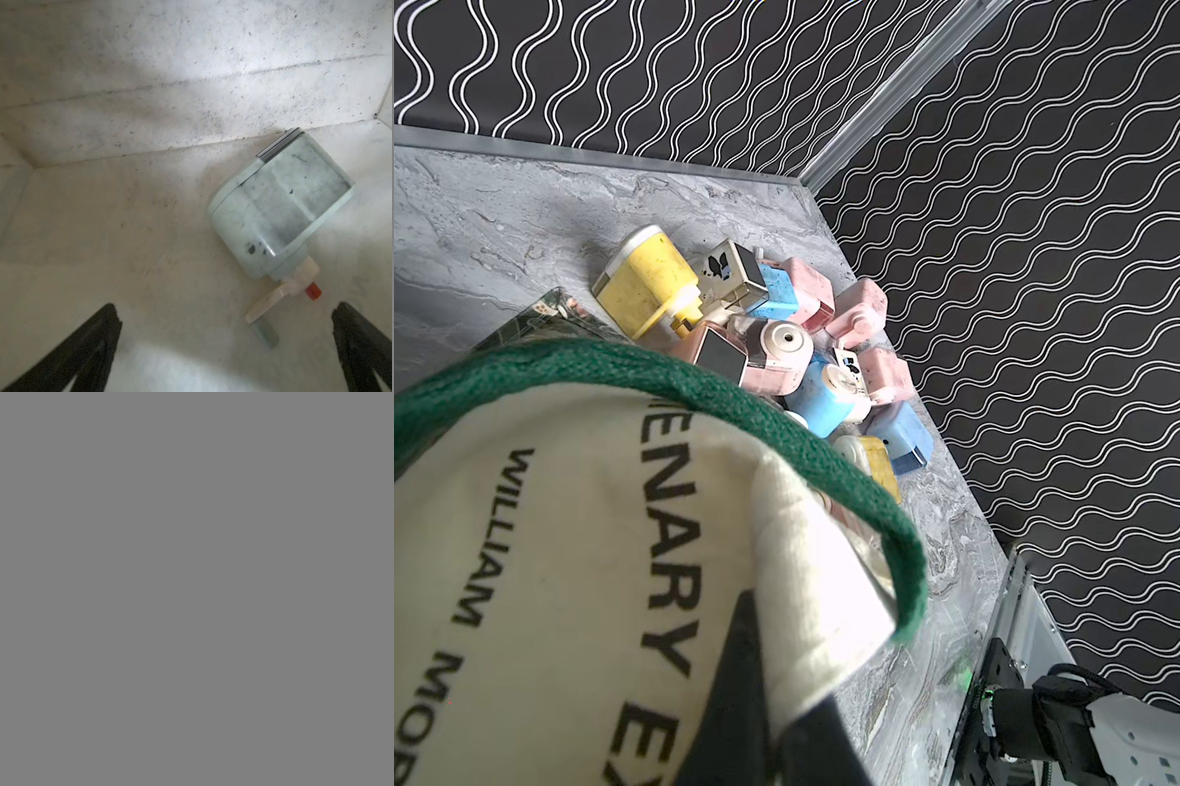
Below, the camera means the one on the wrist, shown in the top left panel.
1. Quick sanity check: the pale green plastic crank sharpener seen at (277, 206) more than 300 mm out from the camera?
no
2. how much behind the thin cream crank seen at (264, 302) is the spot at pixel (135, 86)
Answer in millimetres. Digits only.
43
3. Assess if the spot at pixel (71, 77) is at a larger distance from the camera than the spot at pixel (311, 223).
yes
4. Range to the spot at pixel (145, 380)? Answer in millimetres. Digits only.
143
5. Is it the case that the spot at pixel (188, 210) is closer to the camera than the spot at pixel (328, 189)?
no
6. Would you say the spot at pixel (89, 374) sits under 200 mm away from the camera?
yes
7. Not the pixel distance, the real one: how far is the spot at pixel (328, 189) from the thin cream crank seen at (264, 302)? Answer in millimetres. Digits only.
84
